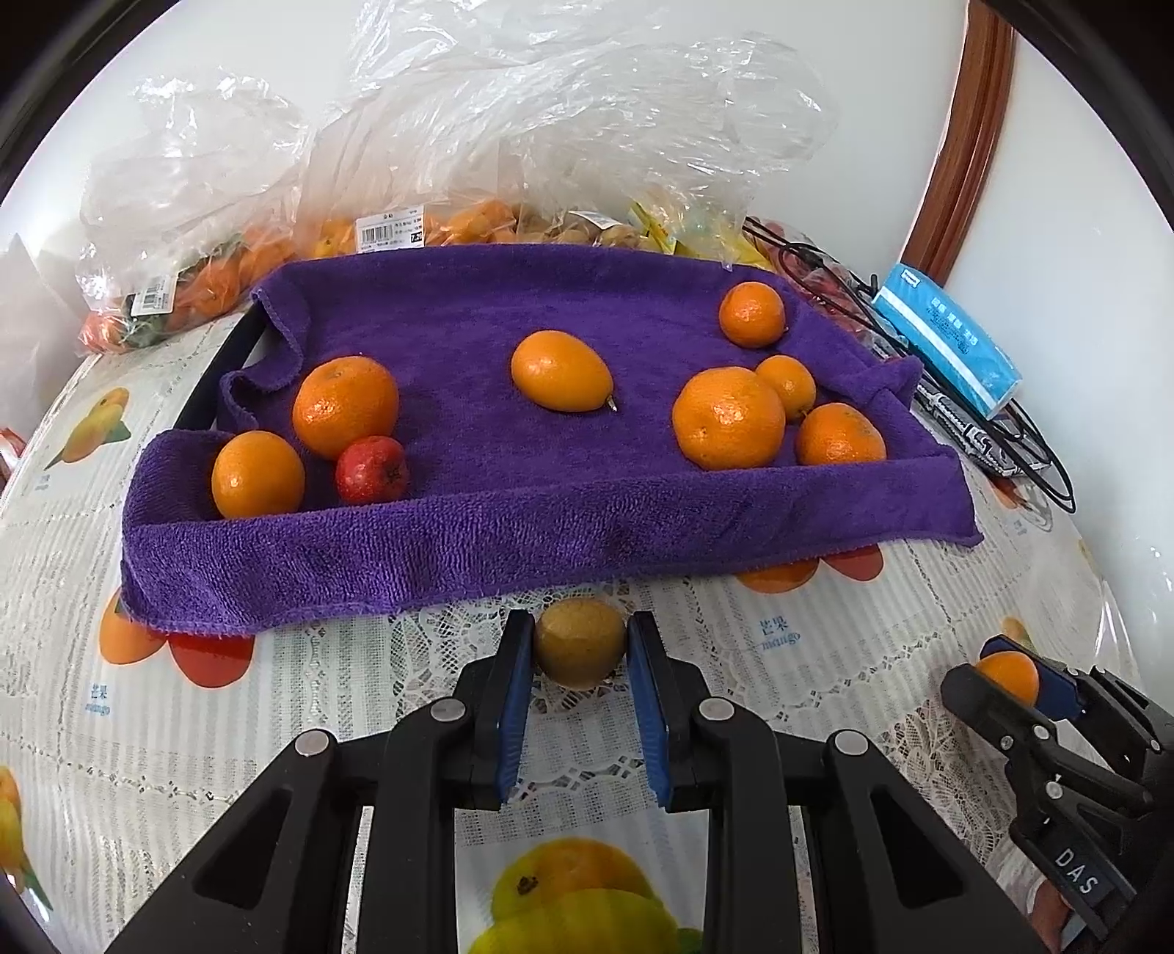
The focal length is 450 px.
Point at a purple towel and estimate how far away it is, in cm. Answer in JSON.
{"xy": [514, 529], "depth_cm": 11.3}
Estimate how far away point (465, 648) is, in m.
0.12
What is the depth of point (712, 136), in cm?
18.8
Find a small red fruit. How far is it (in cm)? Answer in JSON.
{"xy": [373, 470], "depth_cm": 12.8}
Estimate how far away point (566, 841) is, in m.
0.09
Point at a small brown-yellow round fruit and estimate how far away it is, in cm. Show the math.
Position in the image: (580, 641)
Opposite edges: (577, 691), (582, 595)
Apparent size = sqrt((582 - 577)^2 + (691 - 595)^2) = 96 px
Real size: about 2.5 cm
Distance from the camera = focal length * real size / apparent size = 450 * 2.5 / 96 = 11.7 cm
